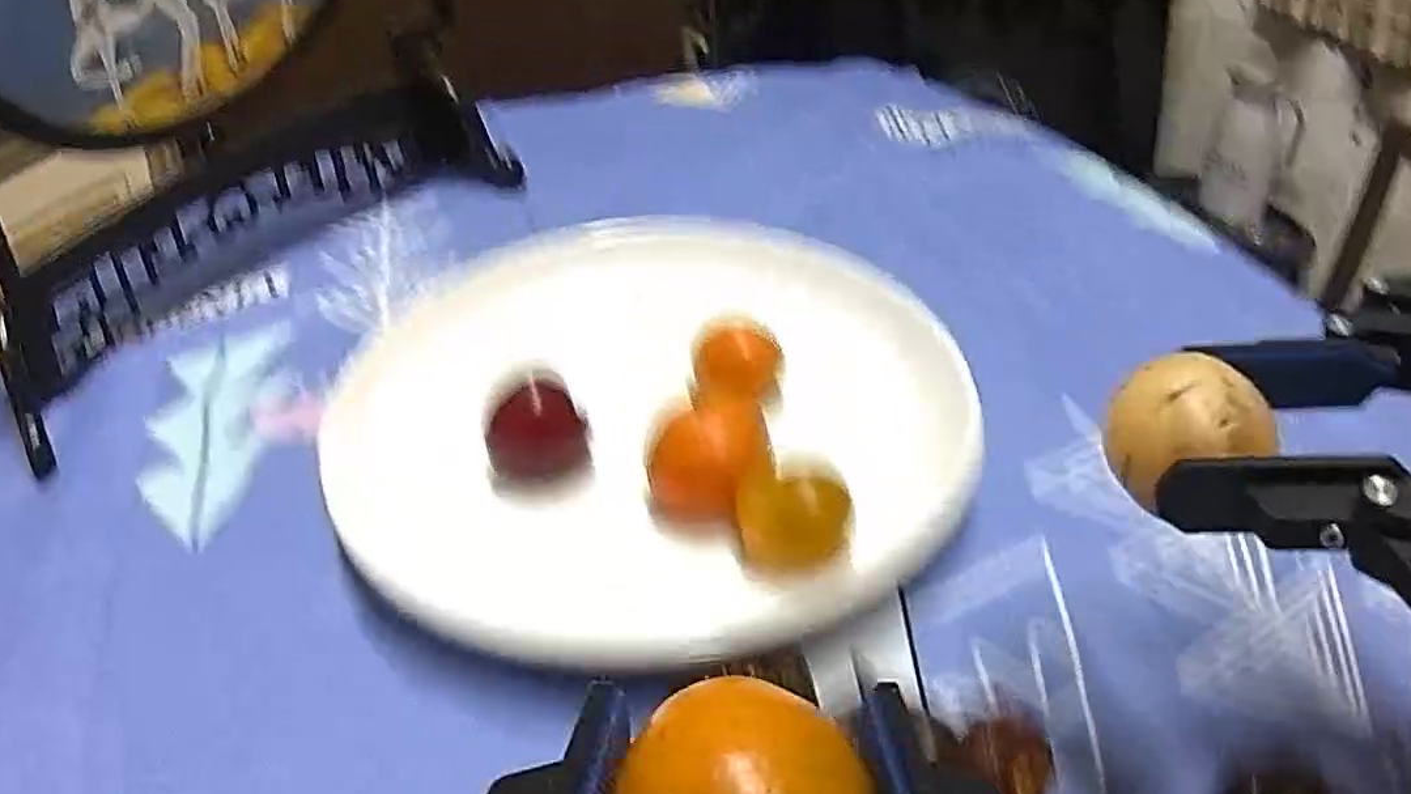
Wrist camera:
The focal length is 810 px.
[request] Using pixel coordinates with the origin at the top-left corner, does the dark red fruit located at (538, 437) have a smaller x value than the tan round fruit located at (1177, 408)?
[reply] Yes
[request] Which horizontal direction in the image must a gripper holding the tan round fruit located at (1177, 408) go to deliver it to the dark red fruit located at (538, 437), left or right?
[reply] Left
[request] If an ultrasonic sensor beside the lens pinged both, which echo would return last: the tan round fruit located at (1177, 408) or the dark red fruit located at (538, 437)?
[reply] The dark red fruit
